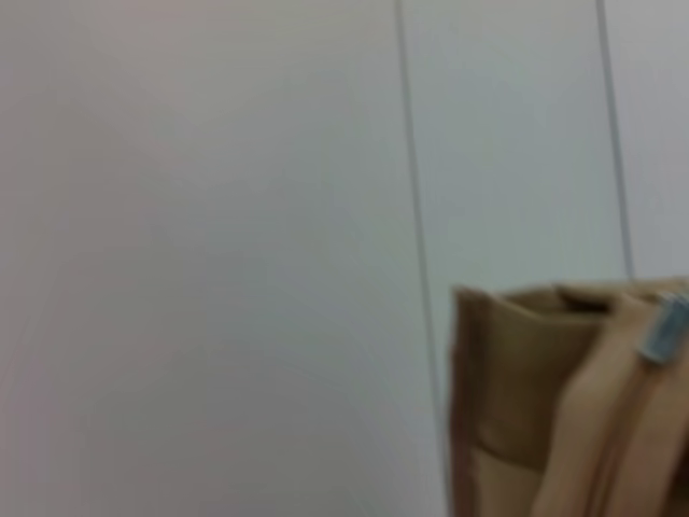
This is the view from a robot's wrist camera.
> Between pixel <25, 386> and pixel <299, 414>, which is at greater depth?
pixel <299, 414>
> Which one is deeper in the image, pixel <48, 145> or pixel <262, 251>?
pixel <262, 251>
> Range to pixel <310, 381> (centimetres)?
52.3cm
> As seen in the photo, which lies farther from the camera: pixel <351, 501> or pixel <74, 94>?
pixel <351, 501>
